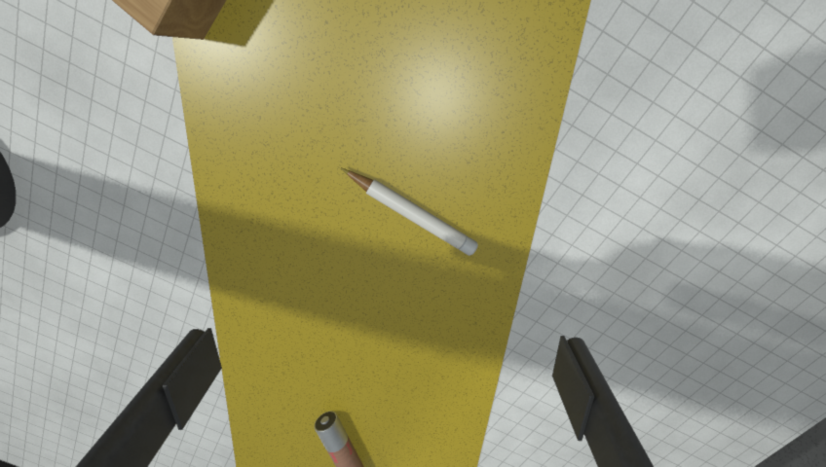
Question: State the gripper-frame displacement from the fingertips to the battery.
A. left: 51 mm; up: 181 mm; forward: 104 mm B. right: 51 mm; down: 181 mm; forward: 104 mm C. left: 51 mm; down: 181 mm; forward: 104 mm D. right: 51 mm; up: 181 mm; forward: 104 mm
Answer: C

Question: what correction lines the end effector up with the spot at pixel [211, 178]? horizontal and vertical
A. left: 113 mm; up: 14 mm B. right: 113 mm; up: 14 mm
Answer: A

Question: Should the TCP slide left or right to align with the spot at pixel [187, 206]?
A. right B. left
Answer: B

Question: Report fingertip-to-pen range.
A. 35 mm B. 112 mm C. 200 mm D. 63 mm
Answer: B

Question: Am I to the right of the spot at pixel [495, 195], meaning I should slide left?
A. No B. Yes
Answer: A

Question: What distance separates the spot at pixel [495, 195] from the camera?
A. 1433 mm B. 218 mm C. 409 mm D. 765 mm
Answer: B

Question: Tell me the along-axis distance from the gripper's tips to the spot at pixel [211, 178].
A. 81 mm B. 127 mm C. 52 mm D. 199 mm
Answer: B

